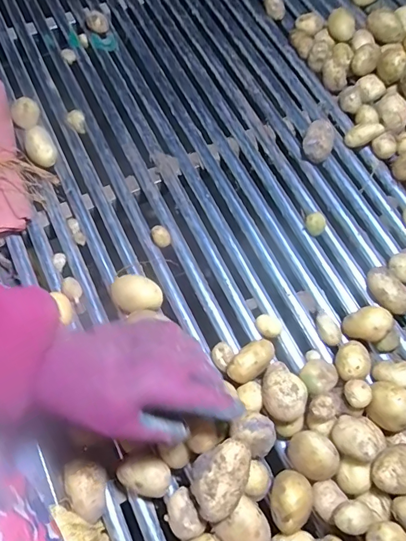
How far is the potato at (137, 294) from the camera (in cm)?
47.8
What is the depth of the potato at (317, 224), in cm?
52.8
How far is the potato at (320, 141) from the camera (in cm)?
57.0
